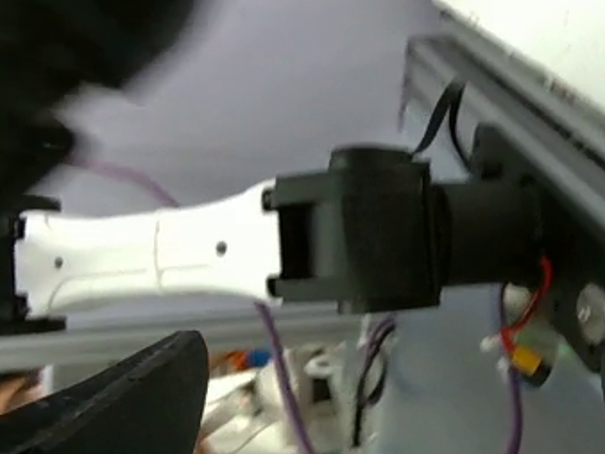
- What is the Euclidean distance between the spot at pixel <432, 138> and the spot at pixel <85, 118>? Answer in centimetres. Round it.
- 30 cm
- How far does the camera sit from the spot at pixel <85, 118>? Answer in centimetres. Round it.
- 64 cm
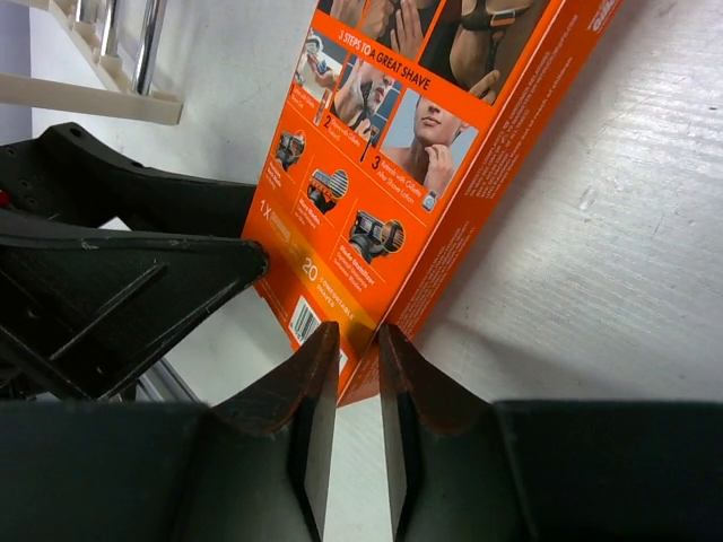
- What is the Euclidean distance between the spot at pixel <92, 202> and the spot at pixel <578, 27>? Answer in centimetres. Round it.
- 22 cm
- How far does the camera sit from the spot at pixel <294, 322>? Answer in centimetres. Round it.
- 18 cm
